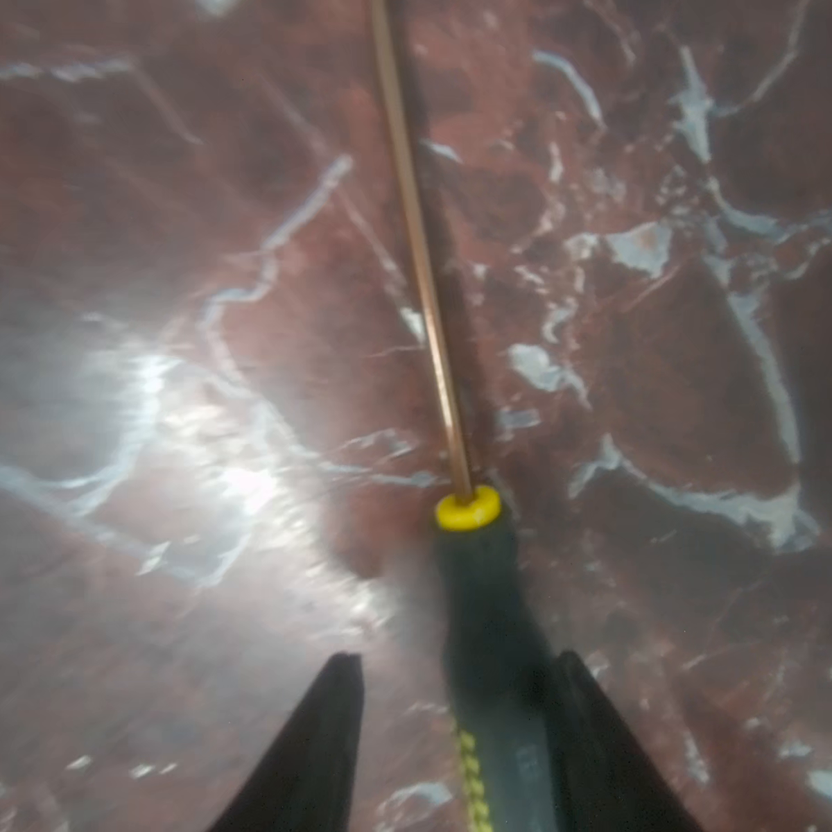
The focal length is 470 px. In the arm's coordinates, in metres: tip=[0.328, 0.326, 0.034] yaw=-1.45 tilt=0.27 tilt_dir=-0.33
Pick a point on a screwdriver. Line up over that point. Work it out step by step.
Screwdriver: at (485, 613)
Where the gripper would land: (442, 608)
Gap right in the image ≈ 0.010 m
Gap up in the image ≈ -0.001 m
Image right, in the arm's axes = (cos(yaw), sin(yaw)) = (cos(-1.45), sin(-1.45)) = (0.121, -0.993)
Image up, in the arm's axes = (-sin(yaw), cos(yaw)) = (0.993, 0.121)
Move = gap right · image right + gap up · image up = 0.010 · (0.121, -0.993) + (-0.001) · (0.993, 0.121) = (0.000, -0.010) m
Goal = tip + move = (0.328, 0.326) + (0.000, -0.010) = (0.328, 0.316) m
Length of the move = √(0.000² + (-0.010)²) = 0.010 m
Lined up before moving (within 0.02 m)? 0.010 < 0.02, so yes
